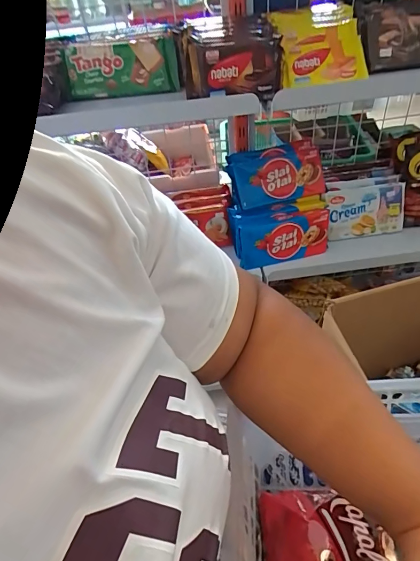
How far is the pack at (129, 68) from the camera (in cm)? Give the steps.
Endpoints: (67, 72), (177, 65)
True span ≈ 21.1 cm
Span in pixels = √((177 − 67)² + (72 − 65)²) = 110 px
Focal length ≈ 370 px
Distance from the camera = focal length × true span ÷ span in pixels = 370 × 21.1 ÷ 110 = 71.0 cm
